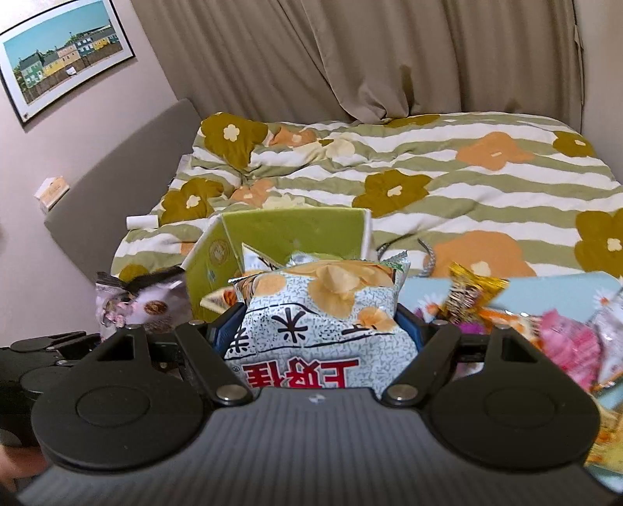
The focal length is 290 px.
**Camera-to-pale-blue table at (526, 288) range? Answer in centimetres.**
33.6 centimetres

**From this vantage point, how far off is the spot at (294, 104)? Answer in centimetres.**
143.8 centimetres

**Looking at this photo, would you say the spot at (510, 199) is nearer to the camera than the grey-white chip bag at (323, 311)?**
no

**depth of the spot at (171, 74)
Answer in centimetres.**
136.8 centimetres

**I'd like the distance from the camera to the spot at (537, 143). Answer in centimetres.**
78.1 centimetres

**How far back is the spot at (207, 18) relative to the spot at (497, 270), as seen by the camera? Answer in centimetres.**
54.3 centimetres

**depth from camera for the spot at (338, 202)
Answer in centimetres.**
91.0 centimetres

